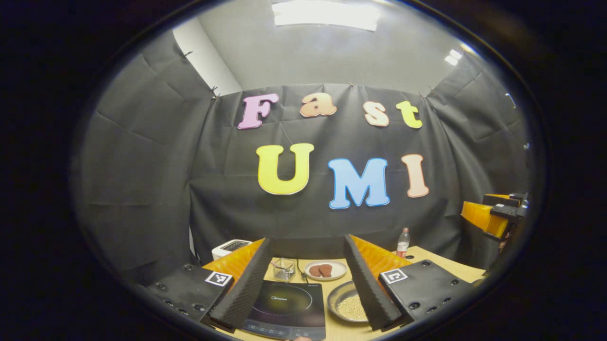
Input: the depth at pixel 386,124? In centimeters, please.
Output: 93.1 centimeters
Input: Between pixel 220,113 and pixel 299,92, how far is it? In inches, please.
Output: 27.2 inches
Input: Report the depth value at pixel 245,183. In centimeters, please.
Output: 84.9 centimeters
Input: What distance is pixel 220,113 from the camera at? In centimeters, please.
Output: 104.6 centimeters
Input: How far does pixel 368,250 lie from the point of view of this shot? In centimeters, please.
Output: 11.0 centimeters
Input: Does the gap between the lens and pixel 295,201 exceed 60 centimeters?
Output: yes
